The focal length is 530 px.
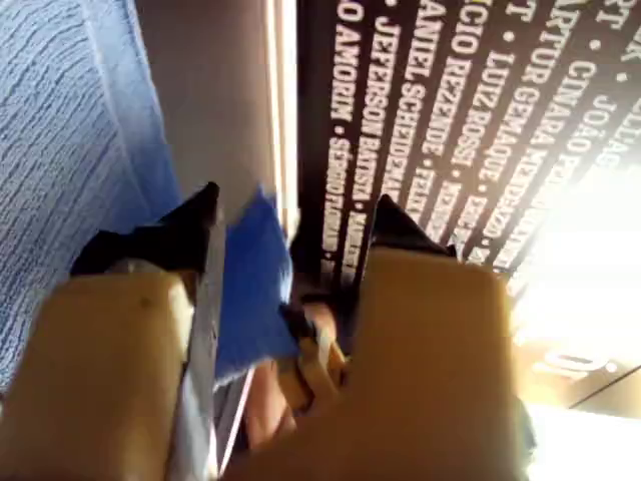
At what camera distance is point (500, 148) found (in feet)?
2.314

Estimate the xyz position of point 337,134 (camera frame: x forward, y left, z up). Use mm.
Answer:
(758, -50, 164)

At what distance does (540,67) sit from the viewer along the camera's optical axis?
1.933 ft

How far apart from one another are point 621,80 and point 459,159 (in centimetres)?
21.9

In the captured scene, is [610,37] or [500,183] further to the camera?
[500,183]

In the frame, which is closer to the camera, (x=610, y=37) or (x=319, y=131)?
(x=610, y=37)

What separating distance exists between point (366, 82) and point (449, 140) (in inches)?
5.74

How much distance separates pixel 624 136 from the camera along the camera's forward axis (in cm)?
64.1

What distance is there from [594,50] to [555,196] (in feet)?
0.812

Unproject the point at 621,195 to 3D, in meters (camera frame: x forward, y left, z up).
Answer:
(0.723, -0.444, 0.073)

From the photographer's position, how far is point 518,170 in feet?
2.399

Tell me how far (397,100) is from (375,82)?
0.130ft

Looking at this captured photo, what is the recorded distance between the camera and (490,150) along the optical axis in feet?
2.340

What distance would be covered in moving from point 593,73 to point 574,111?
0.056 m

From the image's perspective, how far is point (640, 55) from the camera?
0.551m

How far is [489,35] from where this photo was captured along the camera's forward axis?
0.570m

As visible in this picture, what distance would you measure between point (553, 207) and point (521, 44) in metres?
0.295

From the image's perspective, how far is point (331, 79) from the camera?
0.671m

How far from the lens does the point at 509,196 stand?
0.781 metres

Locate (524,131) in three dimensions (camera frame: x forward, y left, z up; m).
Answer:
(0.671, -0.285, 0.150)

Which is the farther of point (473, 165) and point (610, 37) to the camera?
point (473, 165)
